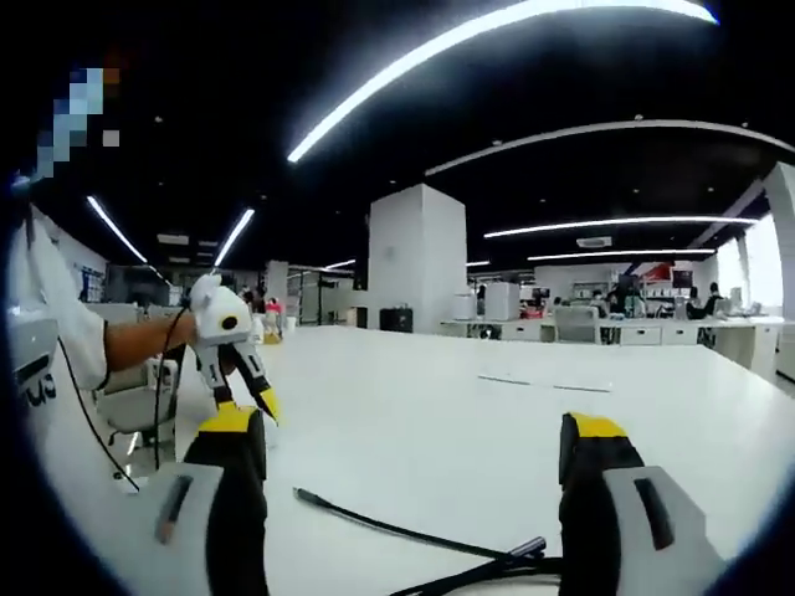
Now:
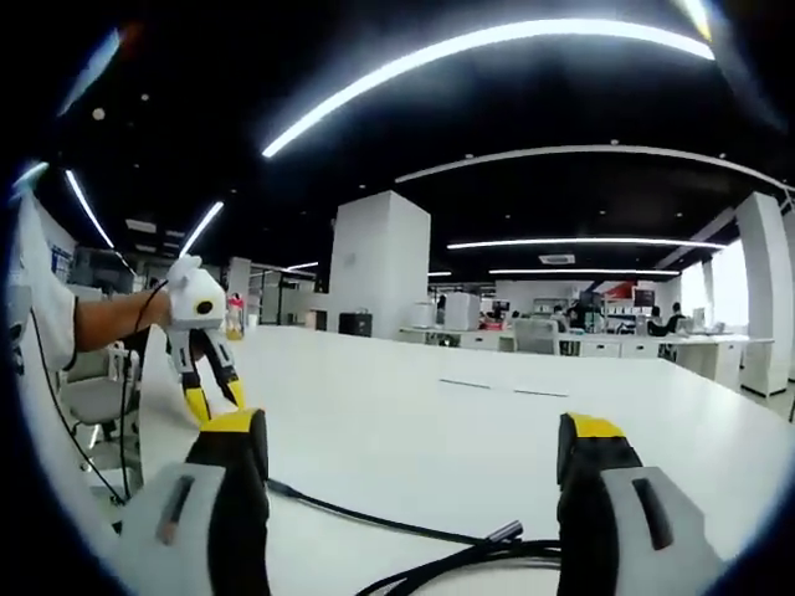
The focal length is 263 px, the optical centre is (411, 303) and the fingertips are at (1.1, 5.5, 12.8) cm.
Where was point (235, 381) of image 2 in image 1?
[267, 390]
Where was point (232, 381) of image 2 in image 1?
[265, 391]
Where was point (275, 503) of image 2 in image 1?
[302, 511]
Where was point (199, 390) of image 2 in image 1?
[231, 403]
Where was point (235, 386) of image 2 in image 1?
[267, 395]
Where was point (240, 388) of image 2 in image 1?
[273, 396]
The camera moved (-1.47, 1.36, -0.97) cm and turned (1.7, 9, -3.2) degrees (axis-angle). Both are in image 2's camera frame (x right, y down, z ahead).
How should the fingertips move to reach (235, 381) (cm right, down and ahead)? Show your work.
In image 1: (267, 390)
Lens distortion: too large to triangulate
Estimated depth ~ 25.7 cm
Right of the camera ~ -21.5 cm
Down from the camera ~ 9.6 cm
Offset = (right, down, depth) - fingertips = (-21.5, 9.6, 25.7) - (1.1, 5.5, 12.8) = (-22.6, 4.1, 12.9) cm
Between the fingers? no
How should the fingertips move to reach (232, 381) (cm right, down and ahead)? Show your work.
In image 1: (265, 391)
Lens distortion: too large to triangulate
Estimated depth ~ 25.4 cm
Right of the camera ~ -21.7 cm
Down from the camera ~ 9.6 cm
Offset = (right, down, depth) - fingertips = (-21.7, 9.6, 25.4) - (1.1, 5.5, 12.8) = (-22.8, 4.1, 12.6) cm
Between the fingers? no
